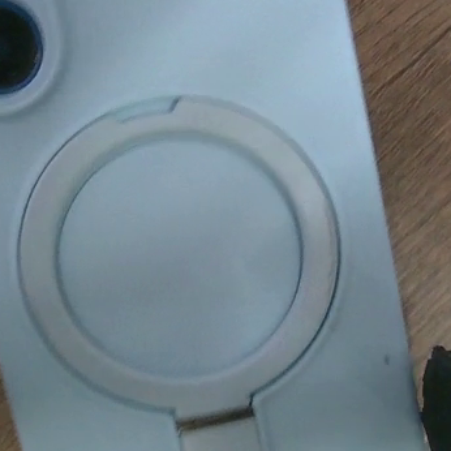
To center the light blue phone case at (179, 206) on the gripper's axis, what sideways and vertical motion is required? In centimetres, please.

left 0.1cm and up 3.2cm

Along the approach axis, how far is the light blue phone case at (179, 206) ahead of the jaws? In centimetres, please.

roughly 1.0cm

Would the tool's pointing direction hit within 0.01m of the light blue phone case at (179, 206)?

no

